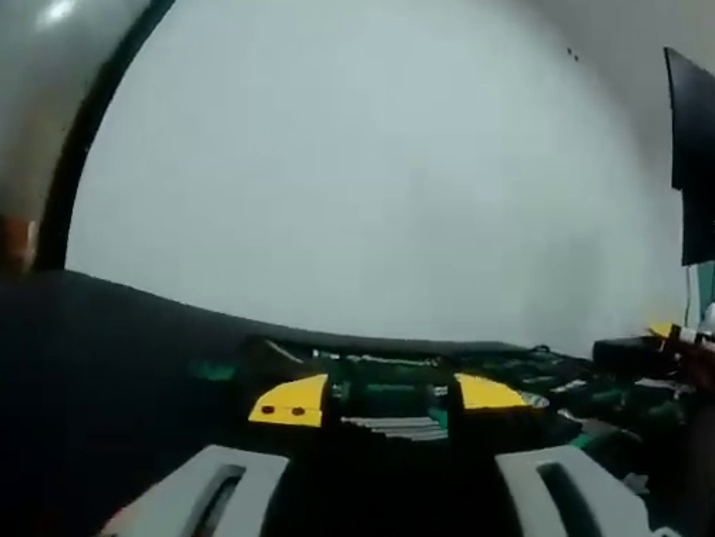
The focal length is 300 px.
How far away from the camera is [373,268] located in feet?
2.260

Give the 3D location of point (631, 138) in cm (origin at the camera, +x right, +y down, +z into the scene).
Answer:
(189.8, -87.6, 129.2)

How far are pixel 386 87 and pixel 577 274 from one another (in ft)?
3.285

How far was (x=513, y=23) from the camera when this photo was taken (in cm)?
86.3

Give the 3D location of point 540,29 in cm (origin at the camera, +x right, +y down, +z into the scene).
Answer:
(89.3, -120.2, 94.0)

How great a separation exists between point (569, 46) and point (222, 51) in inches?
69.50

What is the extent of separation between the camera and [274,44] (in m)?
0.575

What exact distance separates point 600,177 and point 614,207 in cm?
21.2

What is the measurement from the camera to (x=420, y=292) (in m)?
0.732

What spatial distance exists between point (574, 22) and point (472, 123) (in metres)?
1.375

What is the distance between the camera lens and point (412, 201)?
0.716m

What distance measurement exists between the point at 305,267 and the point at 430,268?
312mm

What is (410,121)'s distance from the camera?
2.323ft

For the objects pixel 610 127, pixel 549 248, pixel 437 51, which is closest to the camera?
pixel 437 51

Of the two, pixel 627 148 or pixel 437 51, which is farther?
pixel 627 148

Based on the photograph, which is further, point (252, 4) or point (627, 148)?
point (627, 148)

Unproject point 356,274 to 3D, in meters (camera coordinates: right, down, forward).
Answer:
(-0.002, 0.013, 0.675)

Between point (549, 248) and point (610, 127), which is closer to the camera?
point (549, 248)

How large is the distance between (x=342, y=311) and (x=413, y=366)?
0.336 m

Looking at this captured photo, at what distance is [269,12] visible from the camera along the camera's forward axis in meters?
0.558

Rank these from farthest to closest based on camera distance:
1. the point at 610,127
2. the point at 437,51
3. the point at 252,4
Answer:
the point at 610,127, the point at 437,51, the point at 252,4

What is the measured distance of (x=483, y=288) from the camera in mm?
801

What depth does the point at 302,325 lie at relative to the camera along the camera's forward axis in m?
0.639
